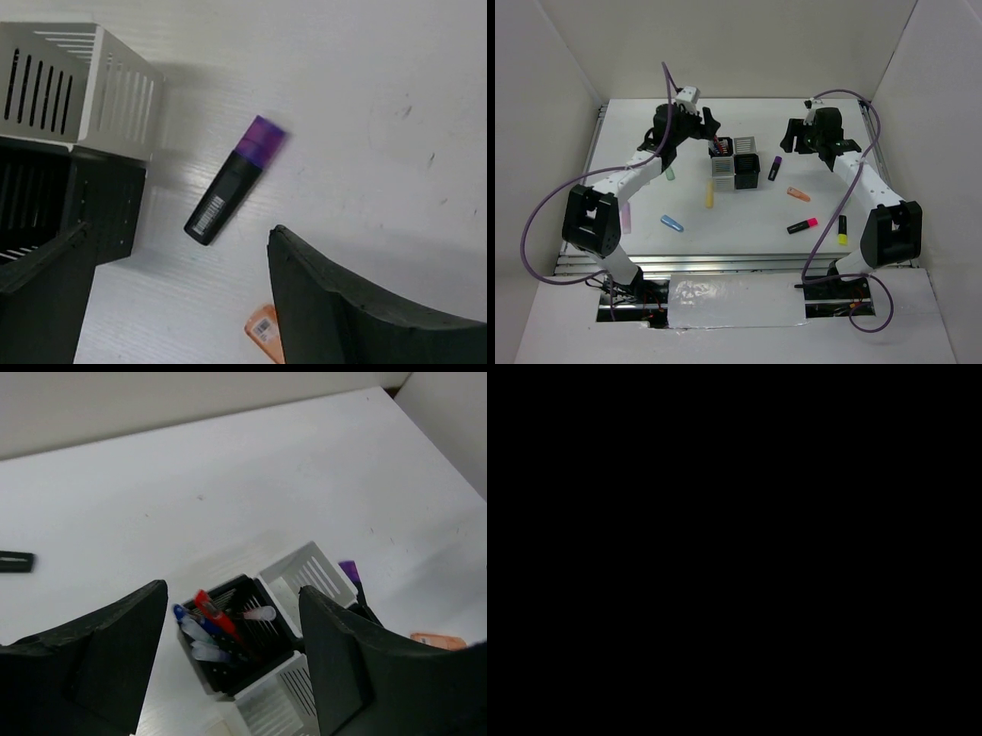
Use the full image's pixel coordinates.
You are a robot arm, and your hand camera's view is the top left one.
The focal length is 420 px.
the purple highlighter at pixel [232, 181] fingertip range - 164 millimetres.
